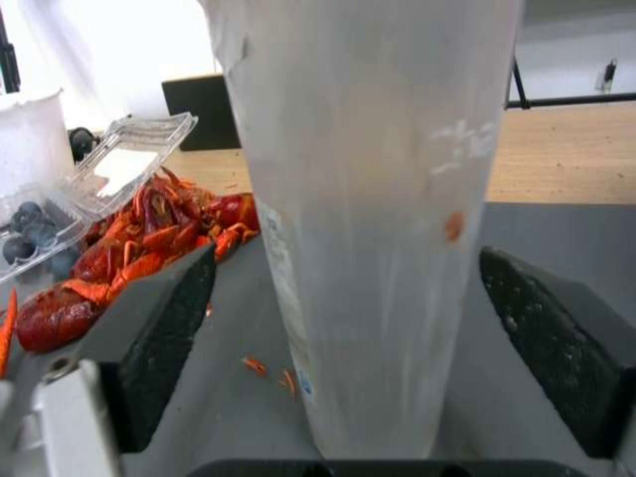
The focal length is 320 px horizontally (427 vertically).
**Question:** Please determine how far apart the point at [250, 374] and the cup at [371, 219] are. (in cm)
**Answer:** 12.3 centimeters.

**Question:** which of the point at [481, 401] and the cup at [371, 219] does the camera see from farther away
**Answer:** The point at [481, 401].

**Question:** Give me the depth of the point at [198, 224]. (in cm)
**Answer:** 24.9 centimeters.

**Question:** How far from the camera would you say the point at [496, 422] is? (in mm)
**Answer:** 137 millimeters.

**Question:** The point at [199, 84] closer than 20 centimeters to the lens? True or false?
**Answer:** False.

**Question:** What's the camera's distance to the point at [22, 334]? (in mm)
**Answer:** 196 millimeters.

